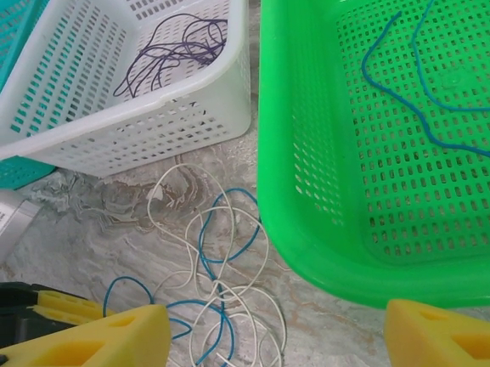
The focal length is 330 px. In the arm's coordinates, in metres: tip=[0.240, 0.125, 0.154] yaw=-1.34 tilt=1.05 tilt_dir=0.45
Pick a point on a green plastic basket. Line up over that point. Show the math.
Green plastic basket: pixel (380, 215)
Going straight down, the gripper lands at: (358, 361)
Error right in the image: about 0.030 m
Error up in the image: about 0.092 m
Image right, in the arm's axes = (cos(yaw), sin(yaw)) = (cos(-1.34), sin(-1.34)) = (0.229, -0.973)
Image up, in the arm's axes = (-sin(yaw), cos(yaw)) = (0.973, 0.229)
Move = error right * image right + error up * image up = 0.030 * (0.229, -0.973) + 0.092 * (0.973, 0.229) = (0.096, -0.008) m
New position = tip + move = (0.240, 0.125) + (0.096, -0.008) = (0.336, 0.117) m
Length of the move = sqrt(0.096^2 + (-0.008)^2) = 0.096 m
Lined up already (within 0.02 m)? 0.096 >= 0.02, so no
